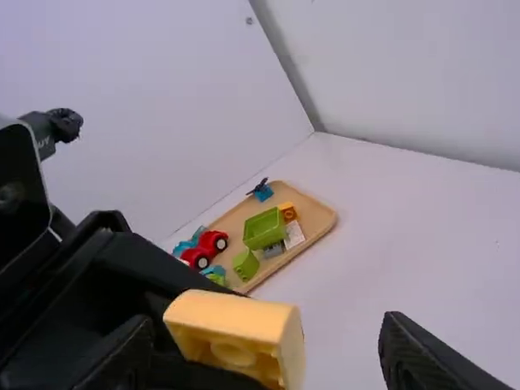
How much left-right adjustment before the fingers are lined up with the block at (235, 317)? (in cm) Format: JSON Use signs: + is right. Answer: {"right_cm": -0.8}
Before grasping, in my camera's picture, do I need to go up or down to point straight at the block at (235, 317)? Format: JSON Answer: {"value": "up"}
